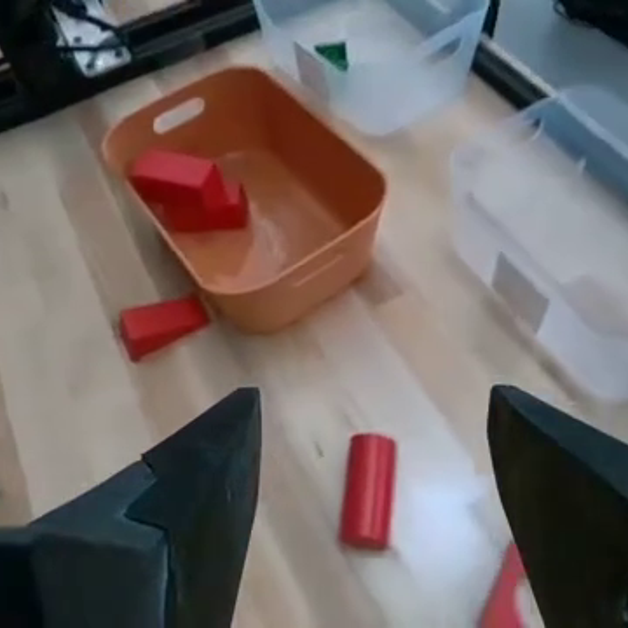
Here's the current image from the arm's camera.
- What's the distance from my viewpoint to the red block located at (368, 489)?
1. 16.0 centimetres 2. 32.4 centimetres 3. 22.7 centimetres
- 2.
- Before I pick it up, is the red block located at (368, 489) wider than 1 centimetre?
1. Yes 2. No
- 1.
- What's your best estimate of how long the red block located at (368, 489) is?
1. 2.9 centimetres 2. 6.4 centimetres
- 2.
